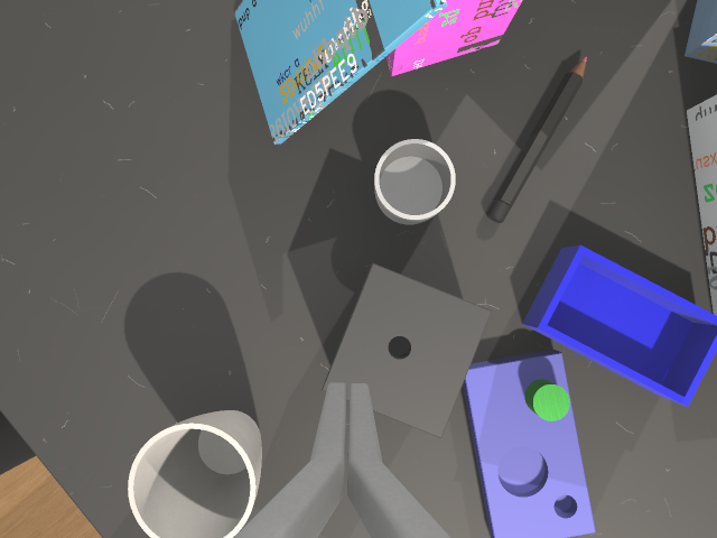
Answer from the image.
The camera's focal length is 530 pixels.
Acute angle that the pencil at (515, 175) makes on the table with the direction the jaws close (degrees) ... 62 degrees
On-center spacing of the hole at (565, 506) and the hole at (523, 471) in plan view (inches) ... 1.1 inches
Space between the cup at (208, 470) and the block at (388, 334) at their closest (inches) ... 1.7 inches
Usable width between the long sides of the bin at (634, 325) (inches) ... 1.6 inches
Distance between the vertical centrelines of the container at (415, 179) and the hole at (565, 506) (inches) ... 7.5 inches
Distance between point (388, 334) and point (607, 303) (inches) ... 5.5 inches
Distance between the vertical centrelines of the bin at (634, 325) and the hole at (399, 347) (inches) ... 4.8 inches
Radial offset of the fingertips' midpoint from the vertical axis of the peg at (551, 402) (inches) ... 4.2 inches
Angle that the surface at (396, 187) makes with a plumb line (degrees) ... 90 degrees
